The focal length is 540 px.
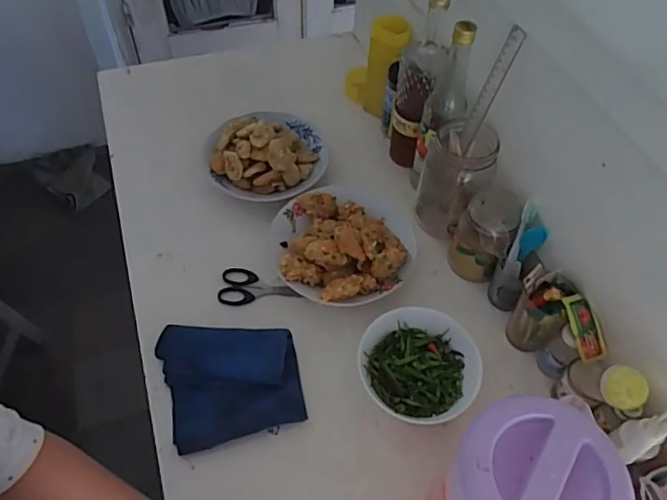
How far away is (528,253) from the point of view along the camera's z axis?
27.47 inches

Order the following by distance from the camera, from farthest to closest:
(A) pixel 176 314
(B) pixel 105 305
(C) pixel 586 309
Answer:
(B) pixel 105 305 → (A) pixel 176 314 → (C) pixel 586 309

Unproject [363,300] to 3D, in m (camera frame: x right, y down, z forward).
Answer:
(0.039, 0.065, 0.700)

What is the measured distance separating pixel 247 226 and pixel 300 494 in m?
0.363

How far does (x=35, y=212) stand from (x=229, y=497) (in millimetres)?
1441

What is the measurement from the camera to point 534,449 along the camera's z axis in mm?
406

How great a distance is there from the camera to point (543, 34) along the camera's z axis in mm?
608

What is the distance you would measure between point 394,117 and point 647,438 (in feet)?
1.820

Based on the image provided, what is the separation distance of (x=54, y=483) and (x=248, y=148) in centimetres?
53.6

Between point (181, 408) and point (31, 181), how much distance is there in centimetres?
139.5

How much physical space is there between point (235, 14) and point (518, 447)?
1.721 m

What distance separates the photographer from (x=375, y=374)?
0.643m

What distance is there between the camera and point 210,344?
26.85 inches

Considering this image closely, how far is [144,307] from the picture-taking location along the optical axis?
2.312 ft

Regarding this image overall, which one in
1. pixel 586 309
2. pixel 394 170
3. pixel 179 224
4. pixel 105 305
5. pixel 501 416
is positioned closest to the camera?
pixel 501 416

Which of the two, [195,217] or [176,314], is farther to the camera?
[195,217]

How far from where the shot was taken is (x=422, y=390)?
25.03 inches

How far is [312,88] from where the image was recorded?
1.067 metres

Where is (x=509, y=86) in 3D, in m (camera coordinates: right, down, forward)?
(0.216, -0.201, 0.653)

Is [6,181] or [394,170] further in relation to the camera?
[6,181]

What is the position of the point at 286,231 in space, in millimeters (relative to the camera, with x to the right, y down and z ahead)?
(-67, -27, 781)

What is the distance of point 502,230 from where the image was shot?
0.680 m
